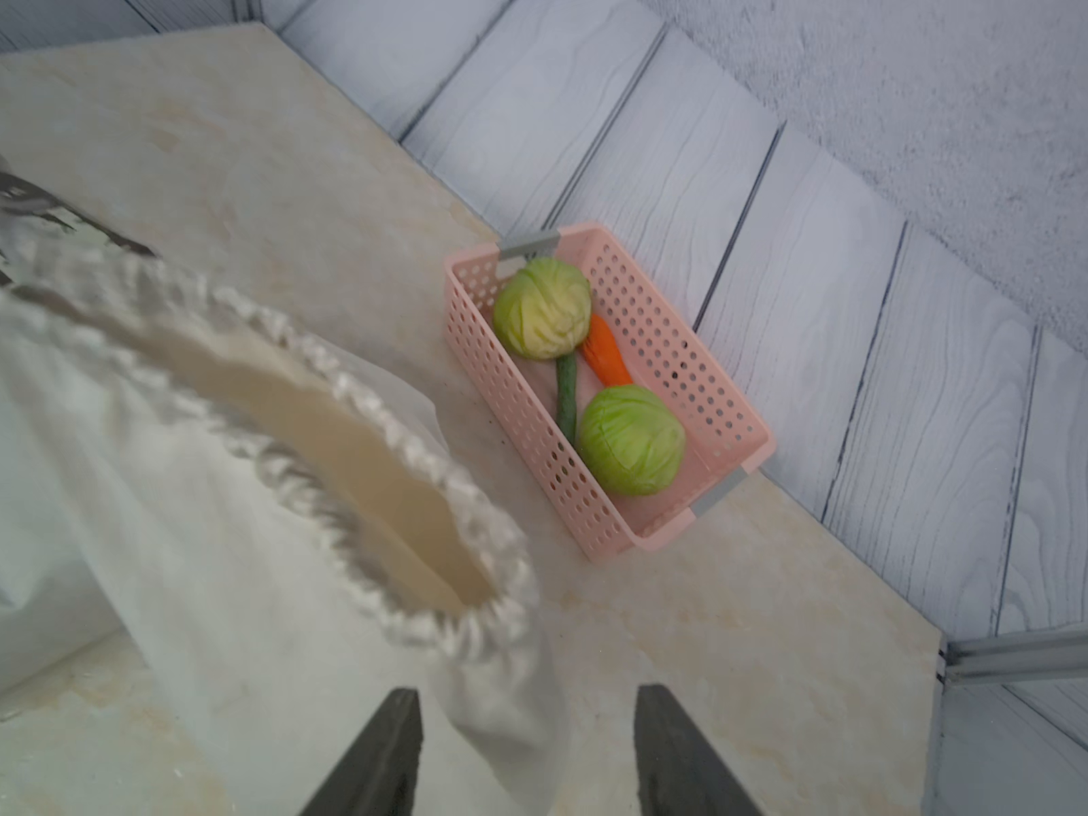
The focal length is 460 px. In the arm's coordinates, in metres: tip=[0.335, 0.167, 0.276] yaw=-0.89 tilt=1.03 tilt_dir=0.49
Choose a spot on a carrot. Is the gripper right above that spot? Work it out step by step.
Carrot: pixel (603, 358)
Spot straight below the gripper: (409, 718)
Gap right in the picture ≈ 0.152 m
Gap up in the picture ≈ 0.302 m
Picture right, in the arm's axes = (cos(yaw), sin(yaw)) = (cos(-0.89), sin(-0.89)) = (0.629, -0.777)
Picture up, in the arm's axes = (-sin(yaw), cos(yaw)) = (0.777, 0.629)
Move = gap right × picture right + gap up × picture up = 0.152 × (0.629, -0.777) + 0.302 × (0.777, 0.629) = (0.330, 0.072) m
New position = tip + move = (0.335, 0.167) + (0.330, 0.072) = (0.665, 0.239) m
Distance to move = √(0.330² + 0.072²) = 0.338 m
Lined up (within 0.02 m)? 0.338 ≥ 0.02, so no
